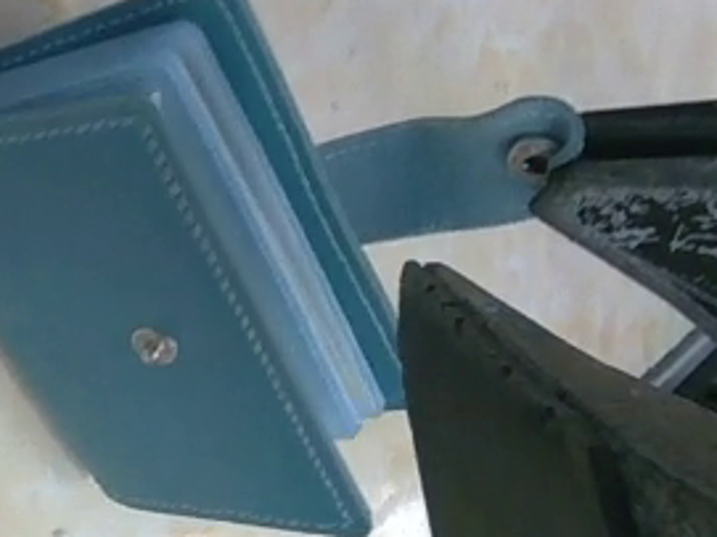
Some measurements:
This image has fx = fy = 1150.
Pixel (641, 310): how much farther than pixel (30, 1)?
A) 26.1 cm
B) 49.6 cm
Answer: A
What's the camera's distance to pixel (236, 382)?
A) 32.4 cm
B) 21.7 cm
Answer: B
Is pixel (398, 506) further back in the scene than pixel (284, 157)?
A) Yes
B) No
Answer: A
Tell me how far into the scene pixel (62, 1) sits, measured from the camera.
A) 47.7 cm
B) 183.4 cm
C) 93.5 cm
D) 24.3 cm
Answer: D
So how far away from us is pixel (575, 120) in this picture?
A) 18.4 cm
B) 8.7 cm
C) 38.6 cm
D) 4.2 cm
Answer: A
